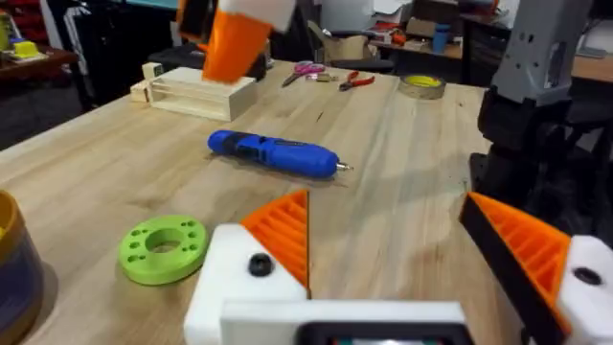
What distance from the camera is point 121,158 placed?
1.752 feet

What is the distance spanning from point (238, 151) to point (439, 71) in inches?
73.11

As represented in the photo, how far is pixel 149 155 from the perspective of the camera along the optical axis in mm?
545

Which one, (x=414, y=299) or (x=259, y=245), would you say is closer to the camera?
(x=259, y=245)

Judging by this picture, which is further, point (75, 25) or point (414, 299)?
point (75, 25)

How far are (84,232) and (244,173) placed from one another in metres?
0.210

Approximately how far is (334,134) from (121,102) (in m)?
0.451

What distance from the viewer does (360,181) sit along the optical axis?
1.659 feet

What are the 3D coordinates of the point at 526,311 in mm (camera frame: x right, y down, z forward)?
(94, 58, 148)

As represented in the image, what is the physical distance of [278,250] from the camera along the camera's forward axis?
15.1 cm

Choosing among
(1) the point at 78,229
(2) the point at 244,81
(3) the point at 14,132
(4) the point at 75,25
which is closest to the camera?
(1) the point at 78,229

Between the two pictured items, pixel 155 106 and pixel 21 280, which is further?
pixel 155 106

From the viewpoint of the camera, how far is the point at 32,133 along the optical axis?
237.6 centimetres

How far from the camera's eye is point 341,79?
0.889 metres

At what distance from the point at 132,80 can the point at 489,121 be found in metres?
2.330

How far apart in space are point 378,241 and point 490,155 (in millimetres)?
195

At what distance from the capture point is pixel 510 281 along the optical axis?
0.160 metres

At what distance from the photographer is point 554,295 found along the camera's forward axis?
14.1 centimetres

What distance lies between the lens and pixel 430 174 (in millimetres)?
528

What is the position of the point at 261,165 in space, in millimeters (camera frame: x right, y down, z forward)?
(-64, -17, 532)

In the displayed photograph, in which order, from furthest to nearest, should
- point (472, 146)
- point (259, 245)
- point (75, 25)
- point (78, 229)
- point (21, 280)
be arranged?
point (75, 25) → point (472, 146) → point (78, 229) → point (21, 280) → point (259, 245)

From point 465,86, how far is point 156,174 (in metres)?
0.748

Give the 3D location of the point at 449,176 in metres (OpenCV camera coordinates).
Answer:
(0.219, 0.001, 0.524)
